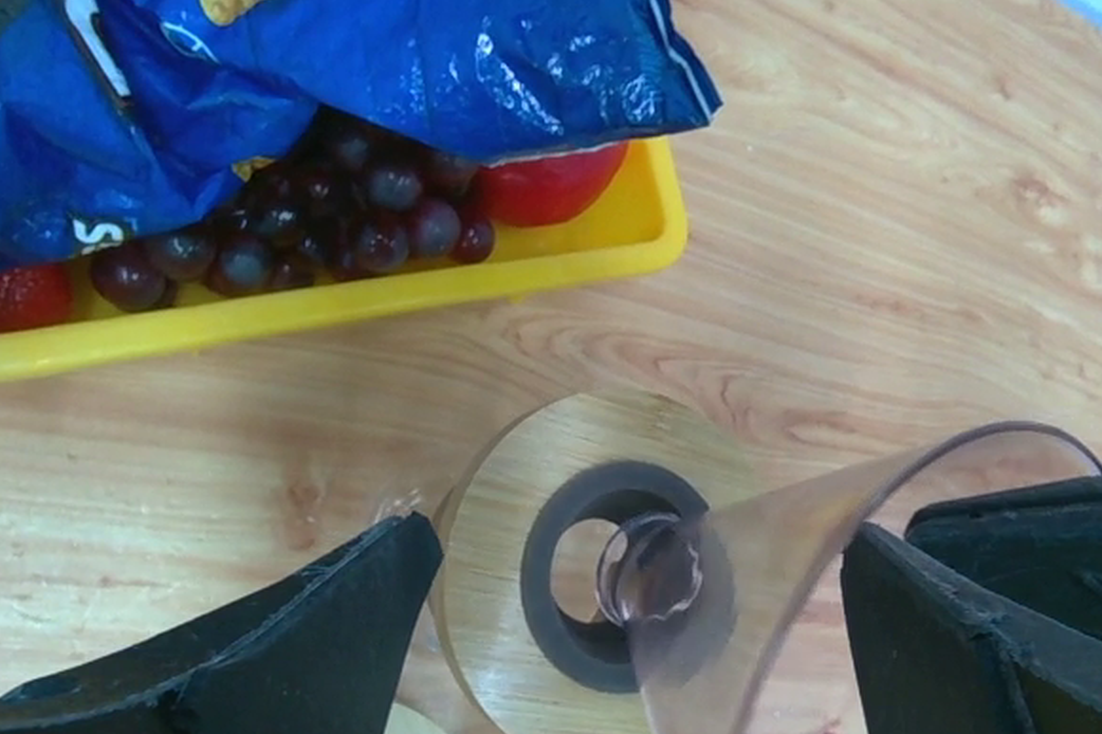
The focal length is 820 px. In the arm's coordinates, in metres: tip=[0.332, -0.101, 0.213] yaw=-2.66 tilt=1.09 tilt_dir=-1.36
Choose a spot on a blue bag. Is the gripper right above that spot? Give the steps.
Blue bag: at (196, 73)
Going straight down, the gripper lands at: (516, 538)
Gap right in the picture ≈ -0.080 m
Gap up in the picture ≈ 0.125 m
Picture right, in the arm's axes = (cos(yaw), sin(yaw)) = (cos(-2.66), sin(-2.66)) = (-0.886, -0.463)
Picture up, in the arm's axes = (-sin(yaw), cos(yaw)) = (0.463, -0.886)
Move = gap right × picture right + gap up × picture up = -0.080 × (-0.886, -0.463) + 0.125 × (0.463, -0.886) = (0.129, -0.074) m
New position = tip + move = (0.332, -0.101) + (0.129, -0.074) = (0.461, -0.175) m
Distance to move = √(0.129² + (-0.074)²) = 0.149 m
Lined up (within 0.02 m)? 0.149 ≥ 0.02, so no
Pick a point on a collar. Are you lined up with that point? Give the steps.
Collar: at (499, 642)
Going straight down, the gripper lands at: (516, 538)
Gap right in the picture ≈ -0.003 m
Gap up in the picture ≈ -0.025 m
Picture right, in the arm's axes = (cos(yaw), sin(yaw)) = (cos(-2.66), sin(-2.66)) = (-0.886, -0.463)
Picture up, in the arm's axes = (-sin(yaw), cos(yaw)) = (0.463, -0.886)
Move = gap right × picture right + gap up × picture up = -0.003 × (-0.886, -0.463) + (-0.025) × (0.463, -0.886) = (-0.009, 0.024) m
New position = tip + move = (0.332, -0.101) + (-0.009, 0.024) = (0.323, -0.077) m
Distance to move = √((-0.009)² + 0.024²) = 0.026 m
Lined up (within 0.02 m)? 0.026 ≥ 0.02, so no
